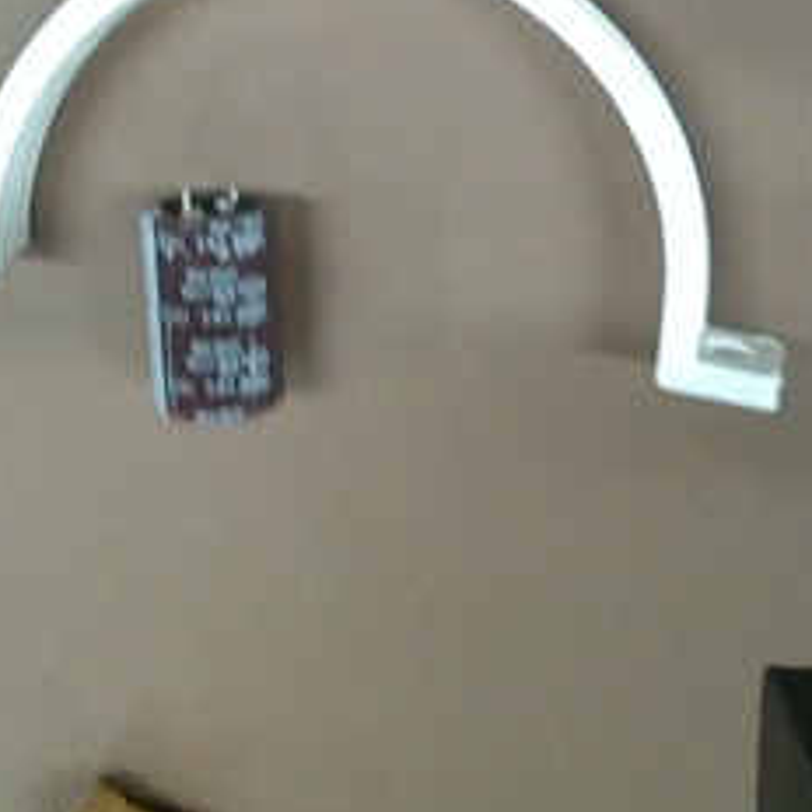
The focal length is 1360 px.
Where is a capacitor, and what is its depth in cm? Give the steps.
Pixel: (215, 309)
Edges: (149, 312), (282, 303)
Span in pixels = √((282 − 149)² + (312 − 303)²) = 133 px
Physical span ≈ 2.9 cm
Distance = focal length × physical span / span in pixels = 1360 × 2.9 / 133 = 29.7 cm
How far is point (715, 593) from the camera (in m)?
0.327
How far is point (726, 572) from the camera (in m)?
0.325
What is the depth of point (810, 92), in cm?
29.2
